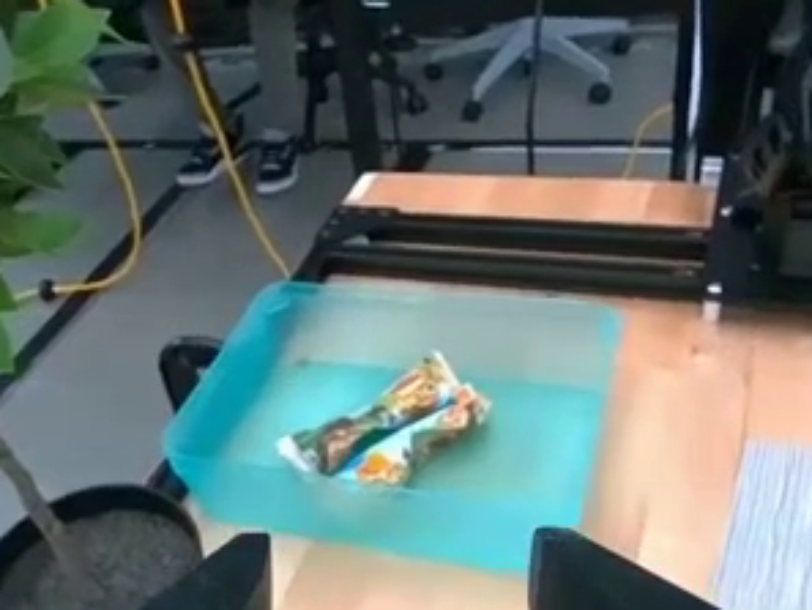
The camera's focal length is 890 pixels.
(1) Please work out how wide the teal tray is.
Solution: 26.6 cm
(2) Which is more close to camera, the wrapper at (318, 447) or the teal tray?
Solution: The wrapper
